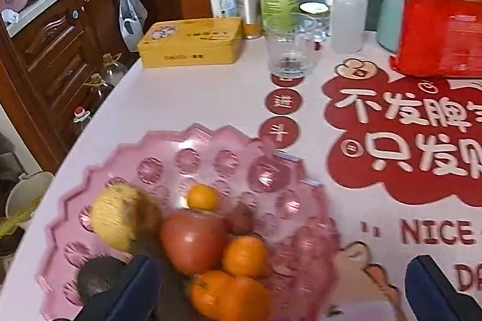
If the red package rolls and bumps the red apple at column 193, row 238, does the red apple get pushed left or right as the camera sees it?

left

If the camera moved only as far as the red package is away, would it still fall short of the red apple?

no

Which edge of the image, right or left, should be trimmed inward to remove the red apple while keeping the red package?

left

